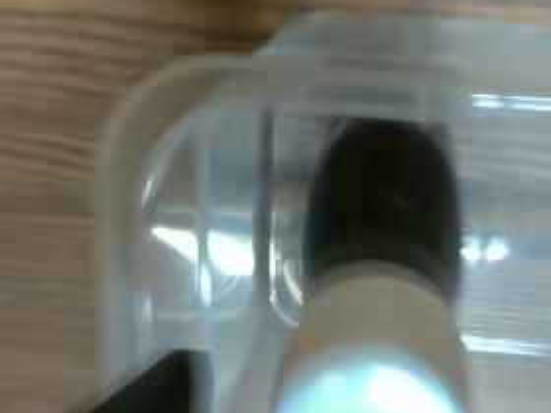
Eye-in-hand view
Tell me the distance from the camera to the point at (227, 77). Use centimetres.
=> 19.0 centimeters.
Which one's nearer, the point at (286, 174) or the point at (75, 386)?
=> The point at (286, 174).
Camera distance of the point at (136, 272)? Use centimetres.
=> 22.7 centimeters.
Are the camera and the point at (193, 327) separated by more than 40 centimeters? Reply YES or NO.
=> NO.
